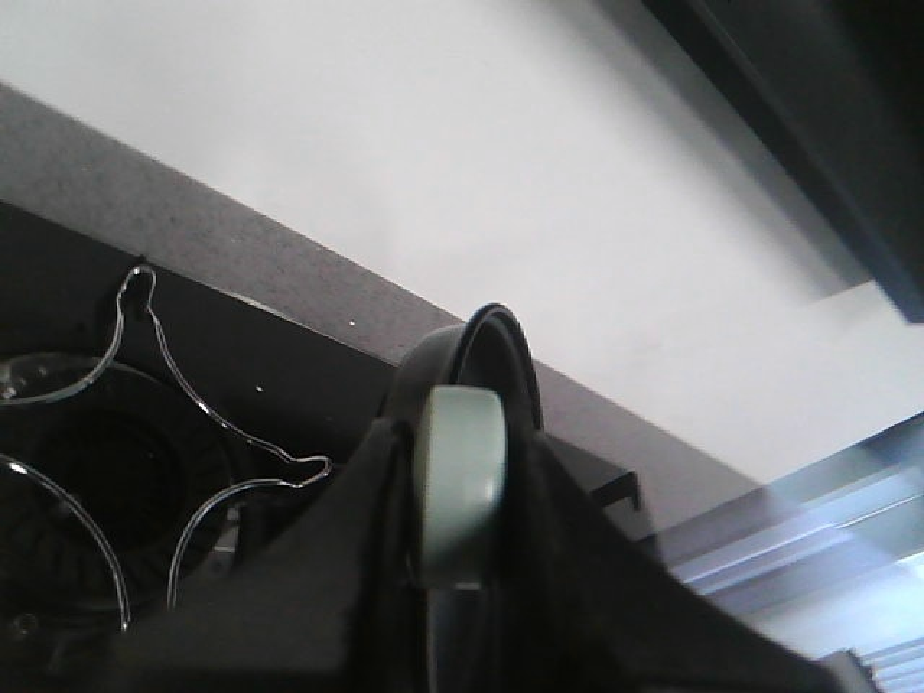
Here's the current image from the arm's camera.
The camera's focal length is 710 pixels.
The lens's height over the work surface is 34 cm.
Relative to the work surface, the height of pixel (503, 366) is 23 cm.
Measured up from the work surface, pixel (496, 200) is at 13 cm.
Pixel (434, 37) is 20 cm above the work surface.
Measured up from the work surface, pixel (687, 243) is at 21 cm.
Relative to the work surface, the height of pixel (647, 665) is 31 cm.
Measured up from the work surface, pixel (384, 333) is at 0 cm.
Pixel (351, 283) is 0 cm above the work surface.
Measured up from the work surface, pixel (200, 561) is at 4 cm.
